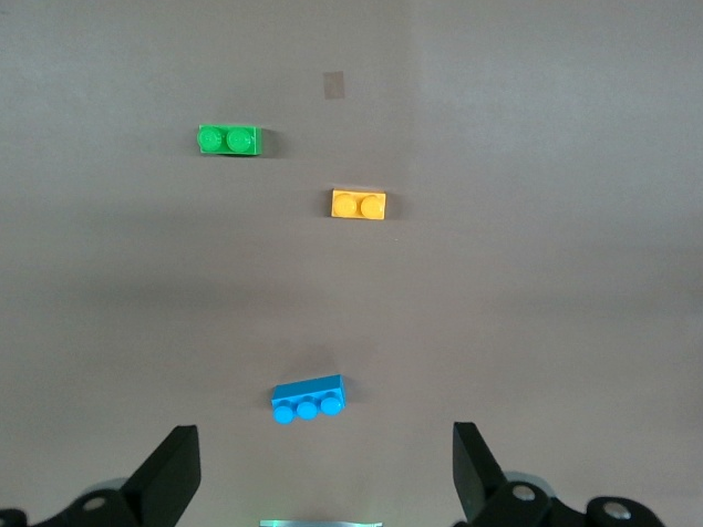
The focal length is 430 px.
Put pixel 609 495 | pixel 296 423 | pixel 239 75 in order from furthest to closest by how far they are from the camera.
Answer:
pixel 609 495
pixel 296 423
pixel 239 75

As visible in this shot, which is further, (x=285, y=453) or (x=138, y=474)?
(x=285, y=453)

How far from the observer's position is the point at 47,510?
2.104 ft

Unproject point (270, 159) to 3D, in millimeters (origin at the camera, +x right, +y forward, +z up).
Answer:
(-99, 526, 126)

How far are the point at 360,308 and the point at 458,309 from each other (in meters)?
0.13

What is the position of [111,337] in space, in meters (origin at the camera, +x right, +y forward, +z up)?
(-0.323, 0.575, -0.099)

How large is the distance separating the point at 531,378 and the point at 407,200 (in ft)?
1.02

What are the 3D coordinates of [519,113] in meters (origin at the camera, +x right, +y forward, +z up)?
(0.204, 0.518, 0.182)

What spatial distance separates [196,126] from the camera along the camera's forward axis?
1.685 ft

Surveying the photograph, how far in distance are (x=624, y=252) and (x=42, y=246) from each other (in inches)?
29.73

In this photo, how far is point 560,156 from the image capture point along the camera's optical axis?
531 millimetres

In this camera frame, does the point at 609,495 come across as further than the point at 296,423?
Yes

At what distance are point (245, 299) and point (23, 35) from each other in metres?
0.39

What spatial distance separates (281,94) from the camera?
508mm

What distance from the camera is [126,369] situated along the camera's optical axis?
0.59m

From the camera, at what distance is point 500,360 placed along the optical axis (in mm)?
596

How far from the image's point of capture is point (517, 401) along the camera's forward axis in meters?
0.61

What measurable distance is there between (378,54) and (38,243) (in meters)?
0.48

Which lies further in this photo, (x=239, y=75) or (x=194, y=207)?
(x=194, y=207)

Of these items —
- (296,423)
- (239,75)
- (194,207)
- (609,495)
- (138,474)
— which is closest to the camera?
(138,474)

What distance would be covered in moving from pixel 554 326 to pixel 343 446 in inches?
13.62

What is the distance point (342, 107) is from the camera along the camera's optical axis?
51.3cm

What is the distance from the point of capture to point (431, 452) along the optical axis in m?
0.63
